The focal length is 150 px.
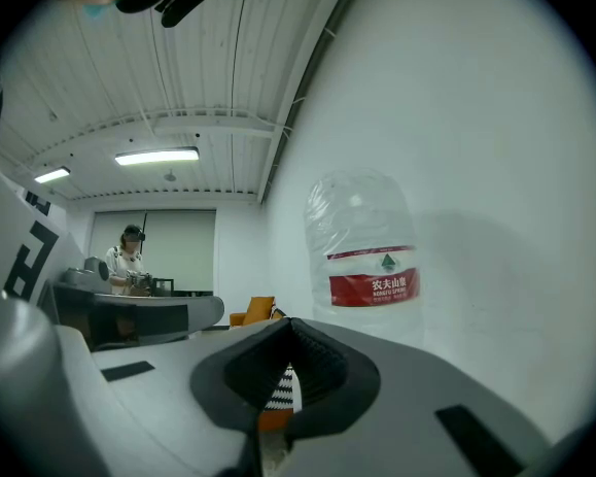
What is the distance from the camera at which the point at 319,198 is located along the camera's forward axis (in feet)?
1.121

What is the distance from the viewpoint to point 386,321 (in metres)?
0.230

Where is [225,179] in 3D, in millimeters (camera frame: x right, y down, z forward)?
(-1385, -1137, 2747)

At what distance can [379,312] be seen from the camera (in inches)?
9.25

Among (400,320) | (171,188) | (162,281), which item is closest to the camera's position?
(400,320)

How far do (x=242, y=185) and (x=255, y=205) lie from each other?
523mm

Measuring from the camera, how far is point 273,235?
2.436m

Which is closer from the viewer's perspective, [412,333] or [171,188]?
[412,333]

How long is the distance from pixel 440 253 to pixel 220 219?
342.6 cm

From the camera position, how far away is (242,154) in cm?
213.5

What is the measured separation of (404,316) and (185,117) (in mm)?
2409

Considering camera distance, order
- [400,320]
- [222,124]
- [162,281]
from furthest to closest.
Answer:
[162,281], [222,124], [400,320]

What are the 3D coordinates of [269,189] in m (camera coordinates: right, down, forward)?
(-0.562, -0.970, 2.949)

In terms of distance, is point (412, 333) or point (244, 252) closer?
point (412, 333)

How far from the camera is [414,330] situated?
0.762 feet

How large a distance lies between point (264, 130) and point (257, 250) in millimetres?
2194

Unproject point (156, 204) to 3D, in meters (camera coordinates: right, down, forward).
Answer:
(-3.102, -0.763, 2.694)

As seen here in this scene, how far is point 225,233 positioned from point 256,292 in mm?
1356

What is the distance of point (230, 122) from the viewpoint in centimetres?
147.6

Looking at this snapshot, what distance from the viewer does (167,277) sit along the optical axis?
2.629 meters

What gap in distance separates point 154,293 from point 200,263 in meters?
1.066

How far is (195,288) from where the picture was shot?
2.785 m
